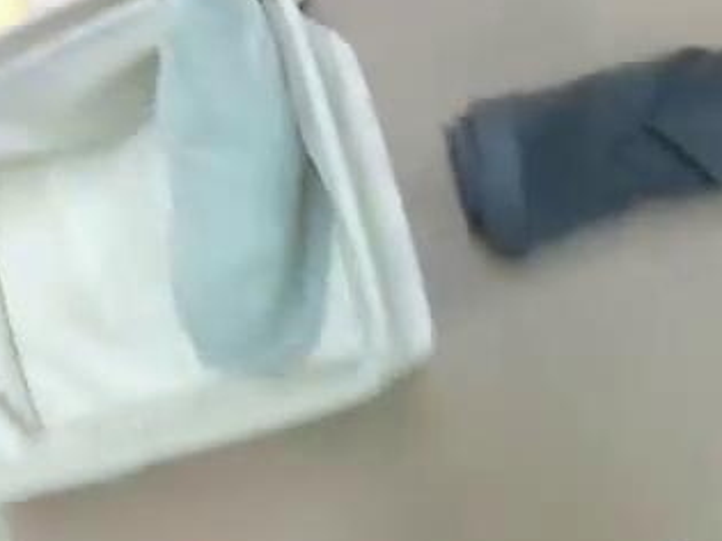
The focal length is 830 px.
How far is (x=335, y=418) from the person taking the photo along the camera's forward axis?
50.2 cm

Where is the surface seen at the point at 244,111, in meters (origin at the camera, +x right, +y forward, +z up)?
(-0.052, 0.365, 0.071)

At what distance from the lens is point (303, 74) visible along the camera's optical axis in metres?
0.372

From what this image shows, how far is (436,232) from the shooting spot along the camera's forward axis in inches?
19.52

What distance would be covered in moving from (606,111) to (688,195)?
103 mm

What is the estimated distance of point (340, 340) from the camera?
0.496 meters

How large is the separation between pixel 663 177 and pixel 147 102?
0.975ft

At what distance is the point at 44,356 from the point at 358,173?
0.244m

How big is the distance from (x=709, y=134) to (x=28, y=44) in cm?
35.8

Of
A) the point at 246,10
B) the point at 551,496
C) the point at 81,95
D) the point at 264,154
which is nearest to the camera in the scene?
the point at 246,10

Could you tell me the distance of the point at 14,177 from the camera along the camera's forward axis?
0.531 meters

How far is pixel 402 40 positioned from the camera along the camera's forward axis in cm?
50.1

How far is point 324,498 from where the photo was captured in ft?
1.648

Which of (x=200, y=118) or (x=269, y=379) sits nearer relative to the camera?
(x=200, y=118)

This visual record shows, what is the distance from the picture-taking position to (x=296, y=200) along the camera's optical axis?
42.6 centimetres

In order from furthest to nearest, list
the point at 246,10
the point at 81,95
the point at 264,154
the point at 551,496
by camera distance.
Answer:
1. the point at 551,496
2. the point at 81,95
3. the point at 264,154
4. the point at 246,10

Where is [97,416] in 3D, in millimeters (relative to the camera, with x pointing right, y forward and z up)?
(-172, 515, -91)

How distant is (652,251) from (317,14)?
25.2 cm

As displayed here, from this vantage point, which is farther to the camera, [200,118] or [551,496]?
[551,496]

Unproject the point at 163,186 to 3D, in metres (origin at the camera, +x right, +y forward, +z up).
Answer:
(-0.125, 0.515, 0.054)

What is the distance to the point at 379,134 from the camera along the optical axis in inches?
19.53

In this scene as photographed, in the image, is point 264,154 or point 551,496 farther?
point 551,496

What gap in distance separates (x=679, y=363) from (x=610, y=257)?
76 millimetres
